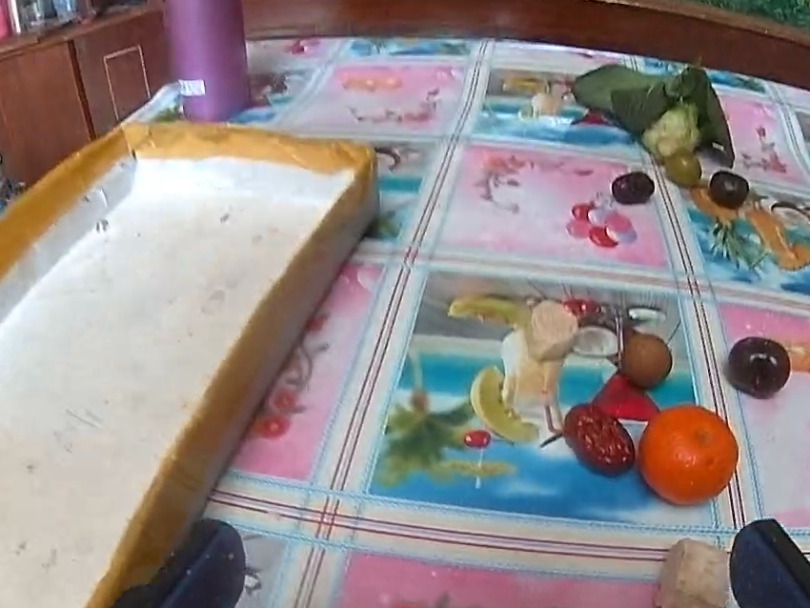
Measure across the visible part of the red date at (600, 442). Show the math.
Physical size ≈ 3.0 cm
Opposite edges: (574, 406), (623, 474)
Apparent size = √((623 - 574)² + (474 - 406)²) = 84 px
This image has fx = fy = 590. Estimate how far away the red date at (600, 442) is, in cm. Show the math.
Distance = focal length · physical size / apparent size = 590 · 3.0 / 84 = 21.1 cm
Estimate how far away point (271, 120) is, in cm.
42.6
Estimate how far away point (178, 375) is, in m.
0.227
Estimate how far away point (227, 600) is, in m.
0.098
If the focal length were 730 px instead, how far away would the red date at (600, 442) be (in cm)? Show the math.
Distance = focal length · physical size / apparent size = 730 · 3.0 / 84 = 26.1 cm
